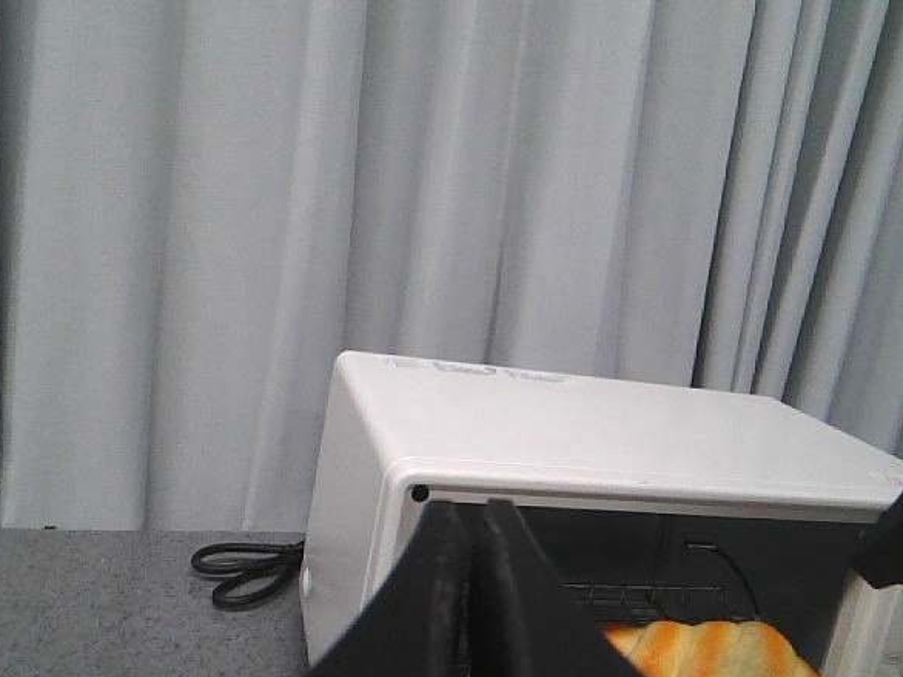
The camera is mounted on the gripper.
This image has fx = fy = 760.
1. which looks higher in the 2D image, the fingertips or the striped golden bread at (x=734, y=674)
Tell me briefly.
The fingertips are higher in the 2D image.
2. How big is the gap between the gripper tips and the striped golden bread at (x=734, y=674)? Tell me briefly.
approx 0.312 m
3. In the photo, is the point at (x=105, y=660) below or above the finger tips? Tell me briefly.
The point at (x=105, y=660) appears below the finger tips in the photo.
